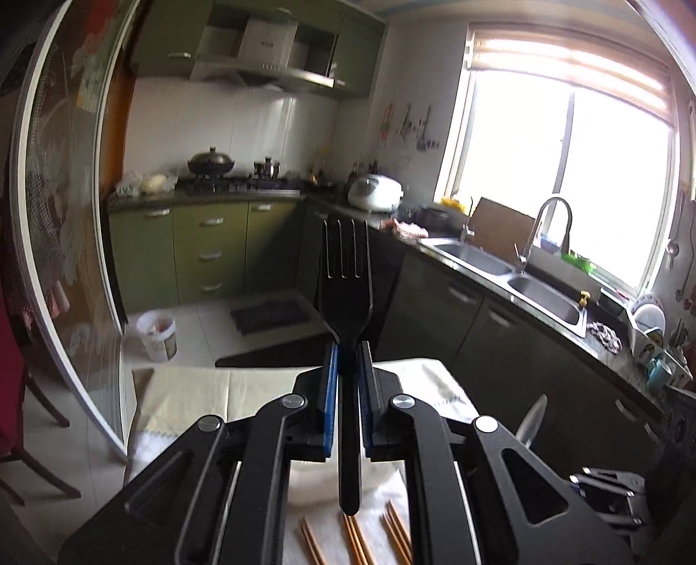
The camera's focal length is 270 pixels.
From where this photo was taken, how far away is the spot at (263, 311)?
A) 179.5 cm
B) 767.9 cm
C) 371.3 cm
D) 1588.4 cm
A) 179.5 cm

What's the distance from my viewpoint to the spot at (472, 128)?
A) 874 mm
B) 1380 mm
B) 1380 mm

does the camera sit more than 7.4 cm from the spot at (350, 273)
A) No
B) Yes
B) Yes

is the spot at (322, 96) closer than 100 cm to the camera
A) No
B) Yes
A) No

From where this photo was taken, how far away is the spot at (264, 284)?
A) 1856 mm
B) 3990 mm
A) 1856 mm

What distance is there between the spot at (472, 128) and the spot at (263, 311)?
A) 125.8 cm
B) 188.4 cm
B) 188.4 cm

